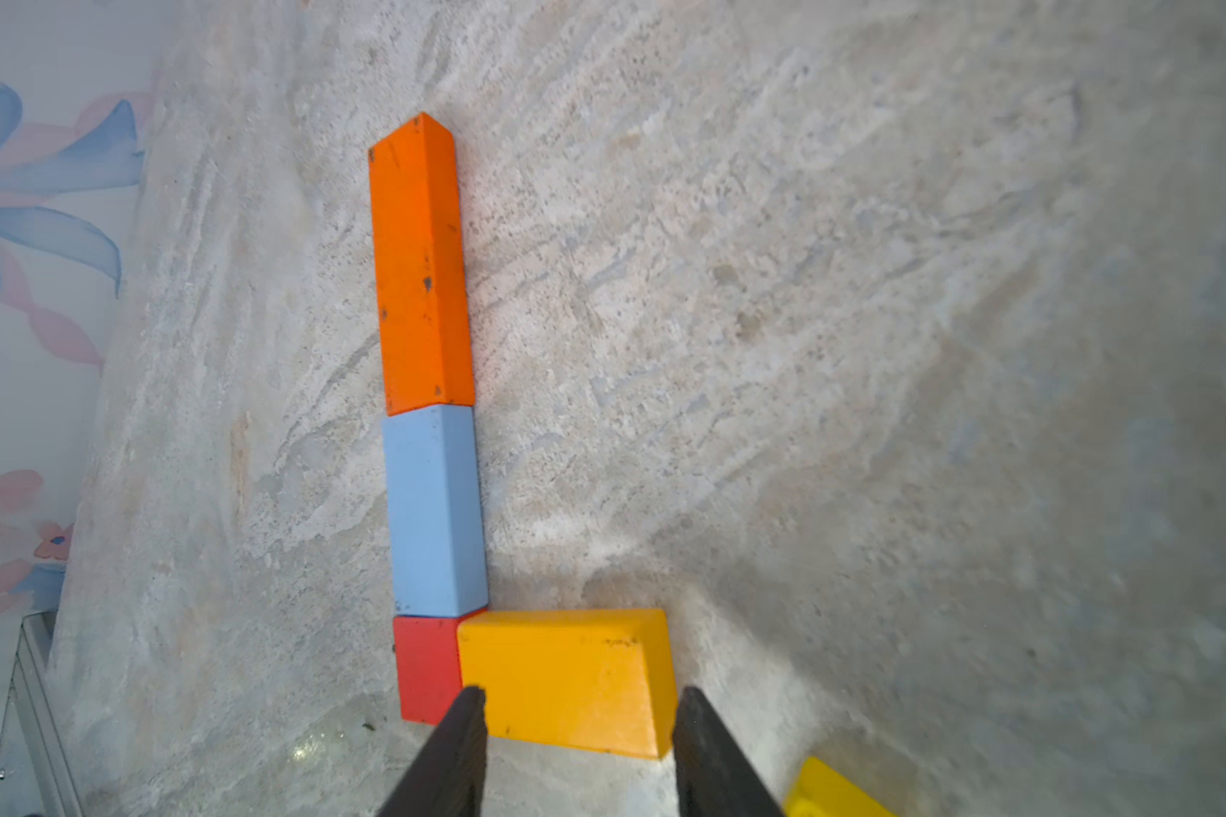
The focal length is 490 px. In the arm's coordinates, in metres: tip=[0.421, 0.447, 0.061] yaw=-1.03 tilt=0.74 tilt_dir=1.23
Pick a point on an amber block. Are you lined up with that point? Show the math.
Amber block: pixel (566, 681)
Spot straight below the gripper: (635, 676)
Offset right in the picture ≈ -0.019 m
Offset up in the picture ≈ -0.005 m
Picture right, in the arm's axes = (cos(yaw), sin(yaw)) = (cos(-1.03), sin(-1.03)) = (0.515, -0.857)
Picture up, in the arm's axes = (-sin(yaw), cos(yaw)) = (0.857, 0.515)
Move = offset right * picture right + offset up * picture up = -0.019 * (0.515, -0.857) + (-0.005) * (0.857, 0.515) = (-0.014, 0.014) m
Target = tip + move = (0.421, 0.447) + (-0.014, 0.014) = (0.407, 0.461) m
Distance to move = sqrt((-0.014)^2 + 0.014^2) = 0.01980 m
Lined up (within 0.02 m)? 0.01980 < 0.02, so yes
